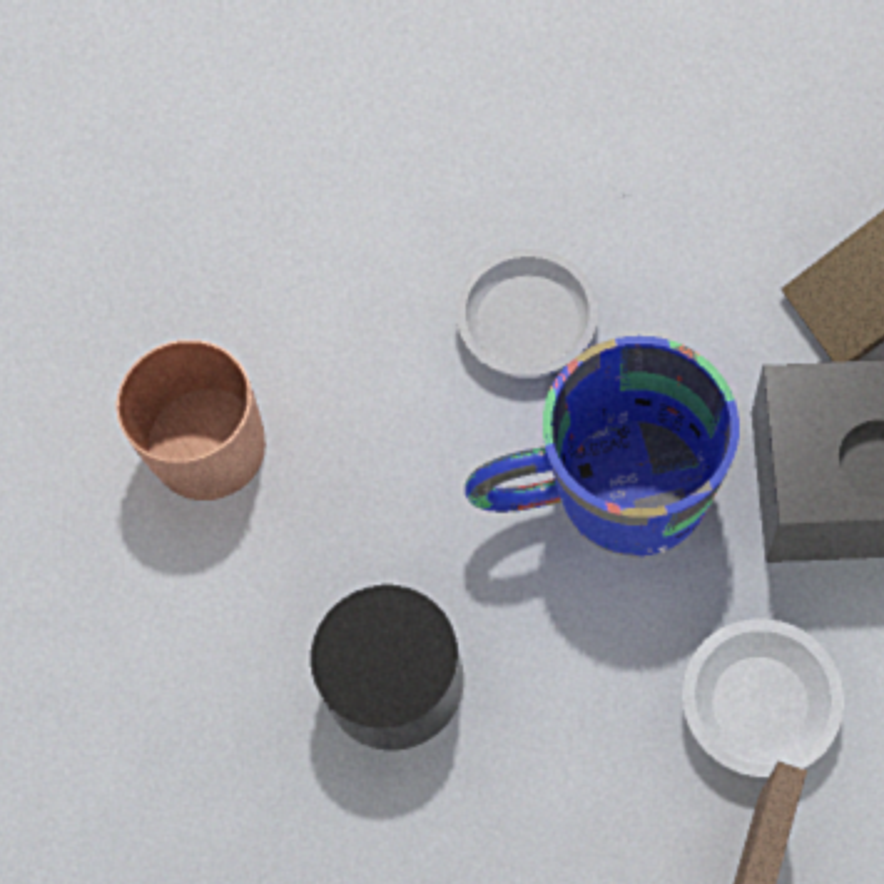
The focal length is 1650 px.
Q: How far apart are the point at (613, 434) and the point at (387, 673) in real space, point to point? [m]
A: 0.145
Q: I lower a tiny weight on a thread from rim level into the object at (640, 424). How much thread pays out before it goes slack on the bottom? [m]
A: 0.061
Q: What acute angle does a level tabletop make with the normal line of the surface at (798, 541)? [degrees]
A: 0
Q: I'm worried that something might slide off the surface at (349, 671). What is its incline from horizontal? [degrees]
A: 0
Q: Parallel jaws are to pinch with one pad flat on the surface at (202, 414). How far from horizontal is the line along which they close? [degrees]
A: 90
